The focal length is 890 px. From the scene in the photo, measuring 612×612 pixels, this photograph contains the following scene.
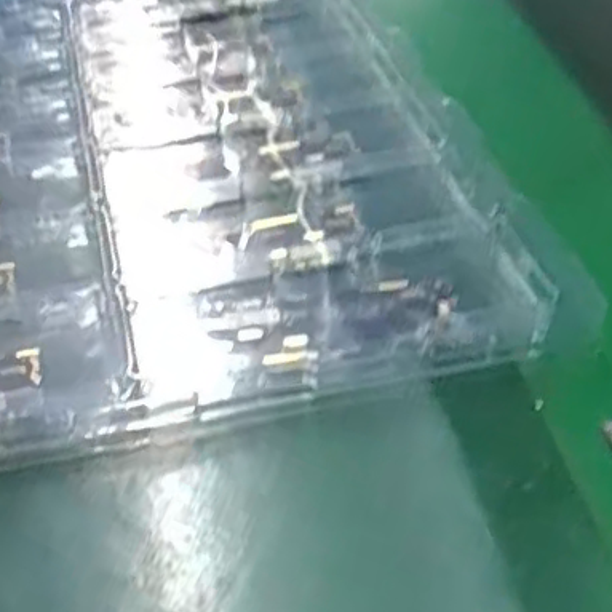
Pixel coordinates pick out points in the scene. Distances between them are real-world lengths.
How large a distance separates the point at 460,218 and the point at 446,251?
0.029m

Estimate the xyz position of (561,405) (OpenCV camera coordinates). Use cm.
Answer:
(10.9, 4.3, 38.4)

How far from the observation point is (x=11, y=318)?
0.424 m

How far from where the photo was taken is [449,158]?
499mm

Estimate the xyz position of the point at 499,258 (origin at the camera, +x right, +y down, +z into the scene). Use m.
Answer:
(0.091, -0.021, 0.436)

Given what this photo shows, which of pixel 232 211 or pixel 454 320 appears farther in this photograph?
pixel 232 211

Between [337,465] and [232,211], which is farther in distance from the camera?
[232,211]

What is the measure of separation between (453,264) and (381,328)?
0.055 m

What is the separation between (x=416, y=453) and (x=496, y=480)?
0.033 meters

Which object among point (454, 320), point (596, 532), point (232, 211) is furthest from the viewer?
point (232, 211)

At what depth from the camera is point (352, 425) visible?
364 millimetres

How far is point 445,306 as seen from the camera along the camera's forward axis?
0.418 metres

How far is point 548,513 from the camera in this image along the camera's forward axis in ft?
1.103

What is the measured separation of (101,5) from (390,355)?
38.0 centimetres

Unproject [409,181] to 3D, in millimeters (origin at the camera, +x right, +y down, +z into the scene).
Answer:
(55, -63, 492)

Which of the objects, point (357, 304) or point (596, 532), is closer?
point (596, 532)

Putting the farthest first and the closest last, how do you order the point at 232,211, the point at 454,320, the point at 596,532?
1. the point at 232,211
2. the point at 454,320
3. the point at 596,532

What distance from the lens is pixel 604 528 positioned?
338mm

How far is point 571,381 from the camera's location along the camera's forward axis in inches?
15.41

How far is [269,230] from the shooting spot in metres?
0.472

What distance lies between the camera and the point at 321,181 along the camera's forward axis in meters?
0.511

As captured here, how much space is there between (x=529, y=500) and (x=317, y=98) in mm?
317

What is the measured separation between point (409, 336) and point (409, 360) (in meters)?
0.015
